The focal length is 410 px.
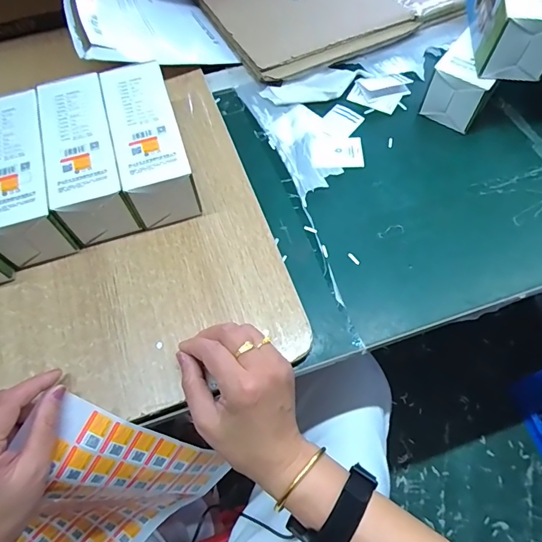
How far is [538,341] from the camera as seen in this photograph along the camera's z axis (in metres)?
1.141

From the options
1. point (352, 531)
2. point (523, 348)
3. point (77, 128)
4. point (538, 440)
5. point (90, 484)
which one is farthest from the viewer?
point (523, 348)

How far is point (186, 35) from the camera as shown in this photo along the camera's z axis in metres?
0.667

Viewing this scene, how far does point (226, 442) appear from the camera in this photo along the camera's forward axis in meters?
0.332

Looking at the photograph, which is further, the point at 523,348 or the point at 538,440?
the point at 523,348

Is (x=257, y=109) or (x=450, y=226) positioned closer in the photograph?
(x=450, y=226)

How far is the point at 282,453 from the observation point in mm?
334

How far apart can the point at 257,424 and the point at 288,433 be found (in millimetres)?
34

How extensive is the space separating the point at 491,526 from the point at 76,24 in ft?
4.101

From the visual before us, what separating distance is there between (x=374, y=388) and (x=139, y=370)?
350 mm

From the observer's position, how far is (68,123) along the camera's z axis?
1.411 feet

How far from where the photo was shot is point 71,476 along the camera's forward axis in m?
0.354

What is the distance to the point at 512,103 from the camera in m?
0.556

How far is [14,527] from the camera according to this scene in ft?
1.020

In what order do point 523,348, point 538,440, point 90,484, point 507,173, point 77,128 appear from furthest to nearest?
point 523,348 → point 538,440 → point 507,173 → point 77,128 → point 90,484

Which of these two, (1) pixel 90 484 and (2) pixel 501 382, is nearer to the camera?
(1) pixel 90 484

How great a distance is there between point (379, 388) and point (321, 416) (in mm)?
100

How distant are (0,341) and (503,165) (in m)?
0.592

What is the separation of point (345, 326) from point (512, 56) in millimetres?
349

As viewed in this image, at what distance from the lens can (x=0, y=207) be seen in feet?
1.260

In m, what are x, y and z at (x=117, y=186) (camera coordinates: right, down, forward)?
(-0.147, -0.081, 0.396)

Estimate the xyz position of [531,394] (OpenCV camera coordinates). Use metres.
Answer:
(0.639, 0.302, 1.011)

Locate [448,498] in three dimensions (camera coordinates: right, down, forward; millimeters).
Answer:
(423, 542, 981)
